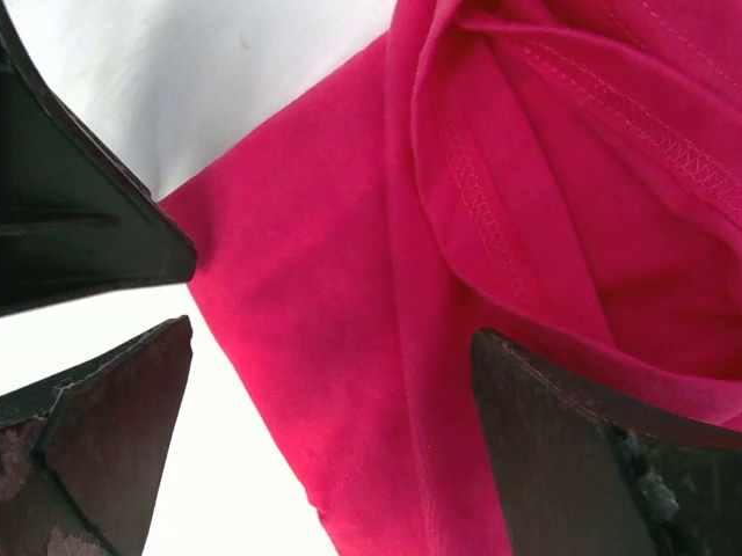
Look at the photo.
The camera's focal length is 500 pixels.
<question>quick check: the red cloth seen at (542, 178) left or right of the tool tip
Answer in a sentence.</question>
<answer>The side of the gripper that the red cloth seen at (542, 178) is on is the right.</answer>
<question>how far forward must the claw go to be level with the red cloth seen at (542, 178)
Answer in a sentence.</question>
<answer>Along the gripper's pointing direction, the red cloth seen at (542, 178) lies ahead of the fingertips by 3.3 cm.</answer>
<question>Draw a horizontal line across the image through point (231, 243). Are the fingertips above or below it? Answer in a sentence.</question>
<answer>In the image, the fingertips are below point (231, 243).</answer>
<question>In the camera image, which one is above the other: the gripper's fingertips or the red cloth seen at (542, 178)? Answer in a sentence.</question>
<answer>In the camera image, the red cloth seen at (542, 178) is above the gripper's fingertips.</answer>
